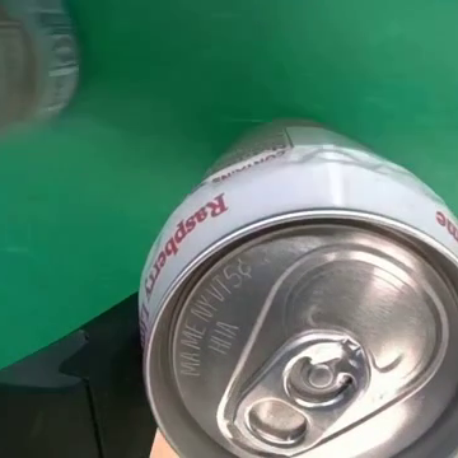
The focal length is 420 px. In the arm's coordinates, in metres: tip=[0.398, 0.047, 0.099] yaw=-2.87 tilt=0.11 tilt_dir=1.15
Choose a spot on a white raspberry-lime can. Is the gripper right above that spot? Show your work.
White raspberry-lime can: pixel (322, 330)
Spot straight below the gripper: (312, 300)
Gap right in the image ≈ 0.001 m
Gap up in the image ≈ 0.018 m (measured in the arm's xy plane; from this camera angle, the point appears below the landing spot)
Image right, in the arm's axes = (cos(yaw), sin(yaw)) = (cos(-2.87), sin(-2.87)) = (-0.963, -0.268)
Image up, in the arm's axes = (-sin(yaw), cos(yaw)) = (0.268, -0.963)
Move = gap right × image right + gap up × image up = 0.001 × (-0.963, -0.268) + 0.018 × (0.268, -0.963) = (0.004, -0.018) m
Goal = tip + move = (0.398, 0.047) + (0.004, -0.018) = (0.402, 0.029) m
Length of the move = √(0.004² + (-0.018)²) = 0.018 m
Lined up (within 0.02 m)? 0.018 < 0.02, so yes
